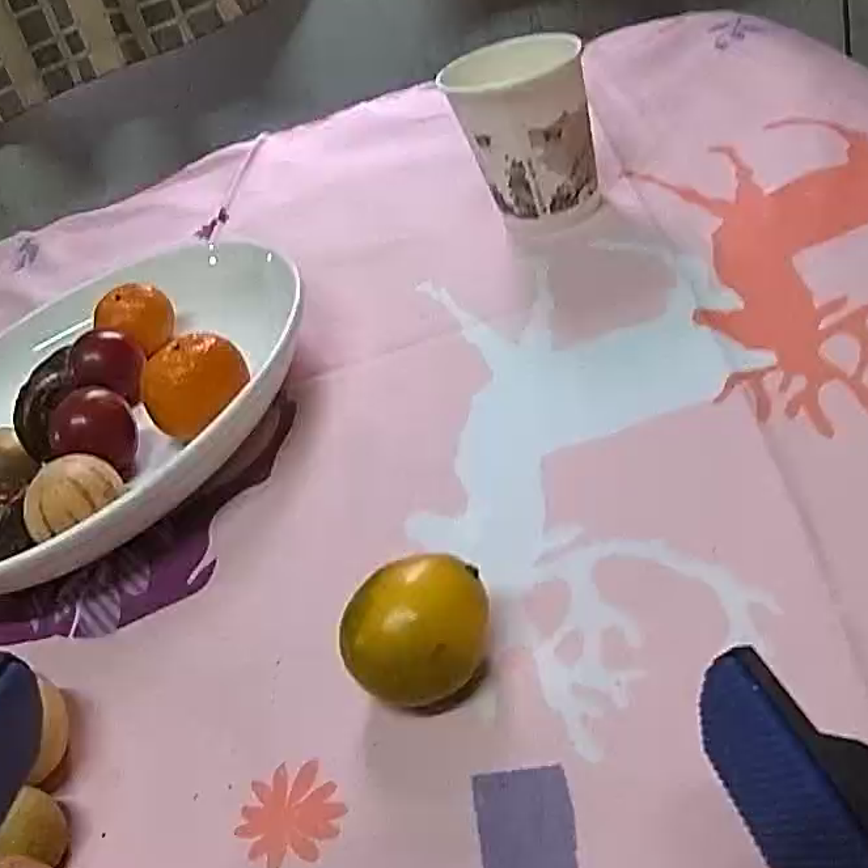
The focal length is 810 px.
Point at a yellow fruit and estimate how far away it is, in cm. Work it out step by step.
Position in the image: (419, 613)
Opposite edges: (413, 557), (413, 707)
Apparent size = 707 − 557 = 150 px
Physical size ≈ 4.0 cm
Distance from the camera = focal length × physical size ÷ apparent size = 810 × 4.0 ÷ 150 = 21.6 cm
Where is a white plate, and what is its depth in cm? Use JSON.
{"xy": [237, 293], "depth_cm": 41.5}
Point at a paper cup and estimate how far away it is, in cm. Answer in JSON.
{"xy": [520, 104], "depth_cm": 33.2}
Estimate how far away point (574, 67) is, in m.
0.330
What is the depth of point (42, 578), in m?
0.288
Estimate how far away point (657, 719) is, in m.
0.181
